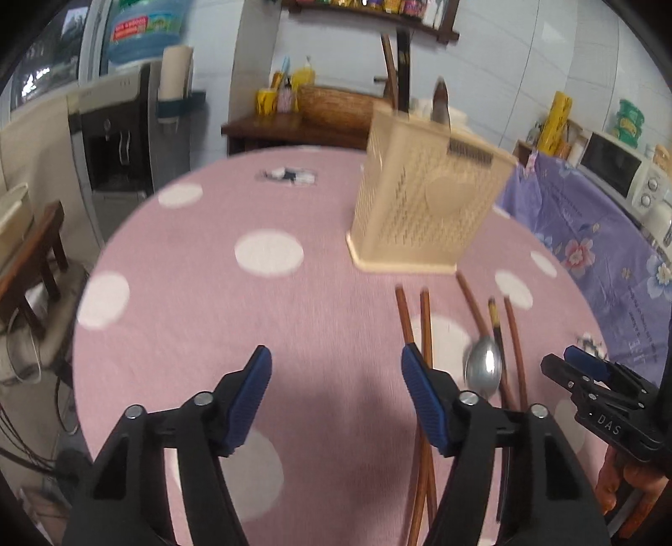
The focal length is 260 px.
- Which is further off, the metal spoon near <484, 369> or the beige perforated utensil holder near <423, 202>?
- The beige perforated utensil holder.
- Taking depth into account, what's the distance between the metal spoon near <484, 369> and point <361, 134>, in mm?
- Around 784 millimetres.
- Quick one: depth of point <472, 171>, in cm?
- Around 19.0 centimetres.
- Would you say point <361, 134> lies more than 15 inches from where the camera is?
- Yep.
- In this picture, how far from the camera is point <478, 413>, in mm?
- Around 64 millimetres.
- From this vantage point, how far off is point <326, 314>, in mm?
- Around 216 millimetres.
